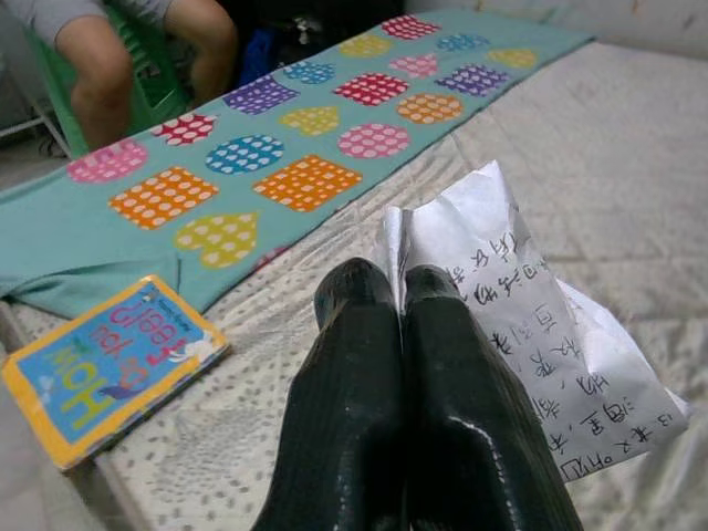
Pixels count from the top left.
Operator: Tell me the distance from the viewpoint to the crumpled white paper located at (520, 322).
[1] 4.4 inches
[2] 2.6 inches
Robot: [1]
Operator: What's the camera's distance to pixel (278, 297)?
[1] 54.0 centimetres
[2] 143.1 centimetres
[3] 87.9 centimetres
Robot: [1]
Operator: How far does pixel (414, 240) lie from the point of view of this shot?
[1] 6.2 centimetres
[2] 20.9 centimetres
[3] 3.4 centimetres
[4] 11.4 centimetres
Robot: [4]
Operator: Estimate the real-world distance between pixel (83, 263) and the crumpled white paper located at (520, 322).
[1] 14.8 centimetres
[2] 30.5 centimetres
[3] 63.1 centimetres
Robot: [3]
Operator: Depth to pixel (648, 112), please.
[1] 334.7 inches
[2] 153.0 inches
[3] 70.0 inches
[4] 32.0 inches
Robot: [4]
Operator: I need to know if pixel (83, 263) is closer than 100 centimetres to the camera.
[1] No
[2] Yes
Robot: [2]
